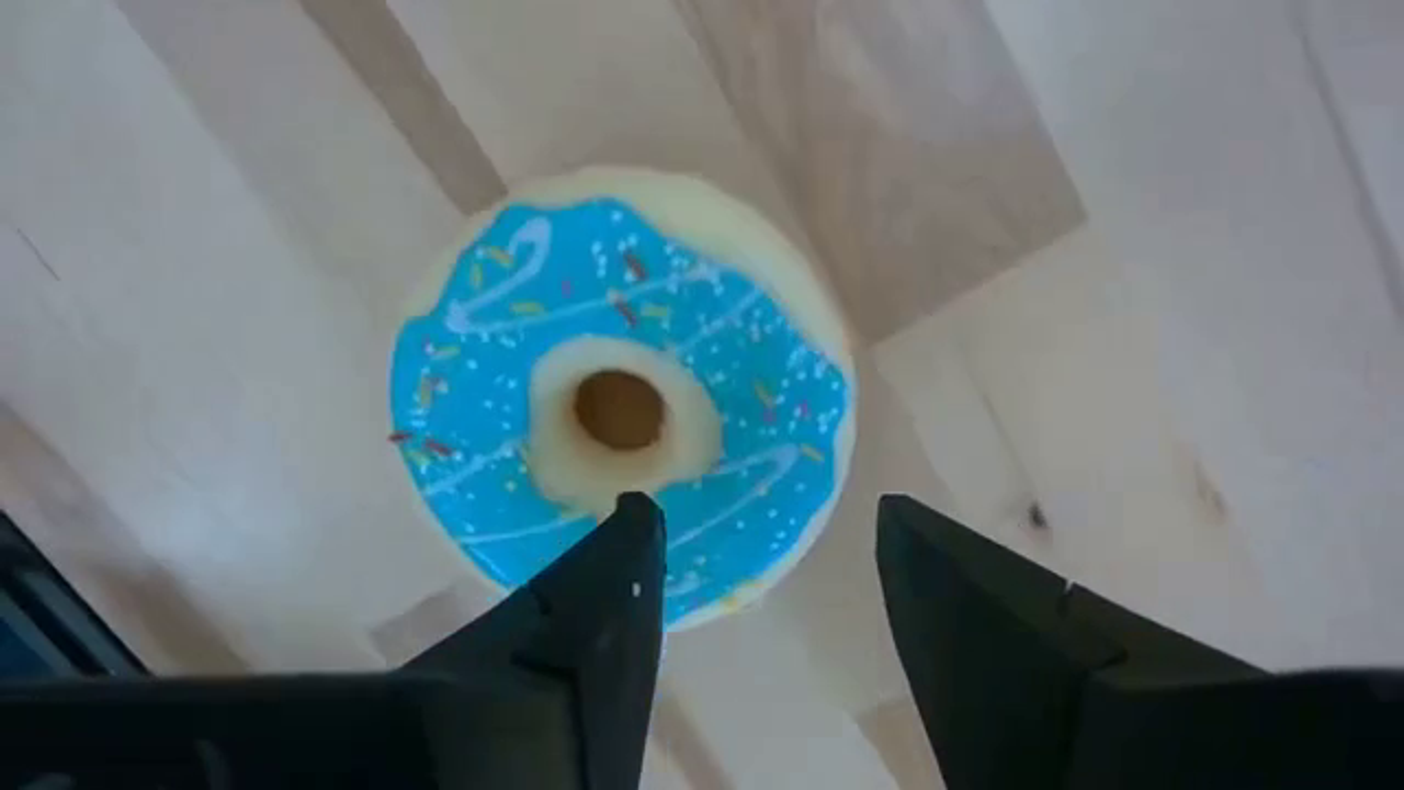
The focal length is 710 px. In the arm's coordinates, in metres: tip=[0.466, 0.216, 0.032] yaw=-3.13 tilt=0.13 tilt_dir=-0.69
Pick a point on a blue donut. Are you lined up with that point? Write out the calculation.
Blue donut: pixel (619, 411)
Spot straight below the gripper: (773, 498)
Error right in the image ≈ -0.026 m
Error up in the image ≈ 0.011 m
Image right, in the arm's axes = (cos(yaw), sin(yaw)) = (cos(-3.13), sin(-3.13)) = (-1.000, -0.012)
Image up, in the arm's axes = (-sin(yaw), cos(yaw)) = (0.012, -1.000)
Move = error right × image right + error up × image up = -0.026 × (-1.000, -0.012) + 0.011 × (0.012, -1.000) = (0.026, -0.011) m
Goal = tip + move = (0.466, 0.216) + (0.026, -0.011) = (0.492, 0.205) m
Length of the move = √(0.026² + (-0.011)²) = 0.028 m
Lined up (within 0.02 m)? 0.028 ≥ 0.02, so no
